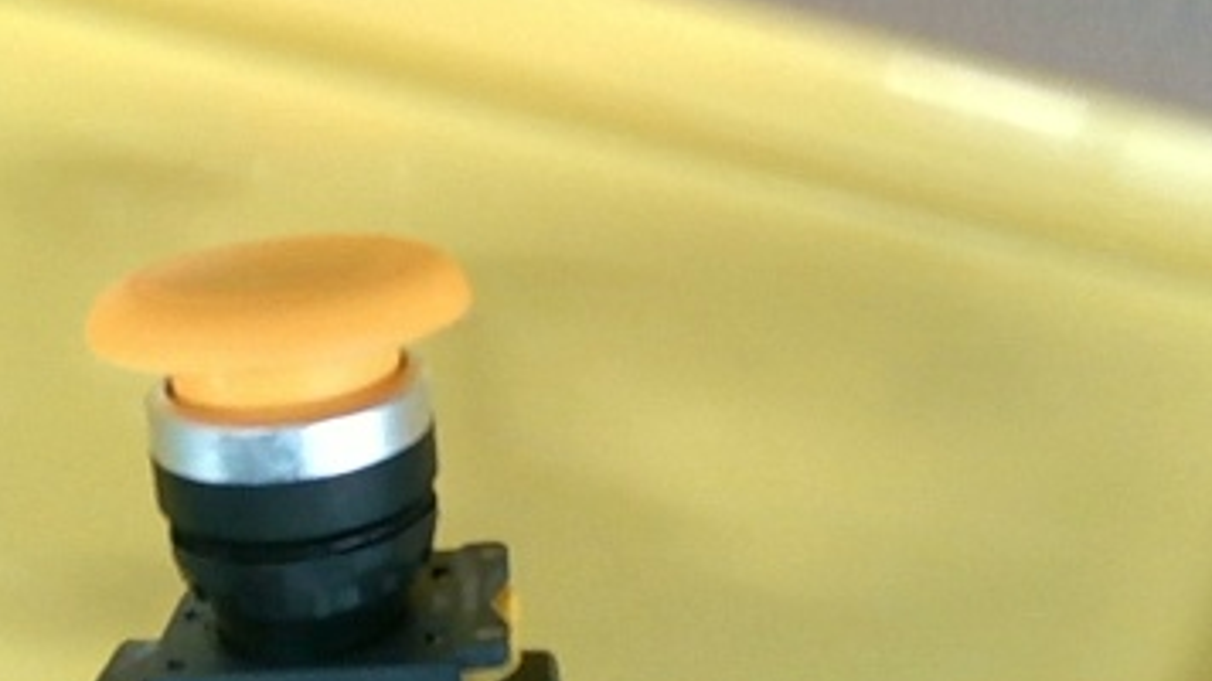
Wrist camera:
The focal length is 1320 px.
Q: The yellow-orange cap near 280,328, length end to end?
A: 0.04m
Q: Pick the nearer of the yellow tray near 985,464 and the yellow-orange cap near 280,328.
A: The yellow-orange cap
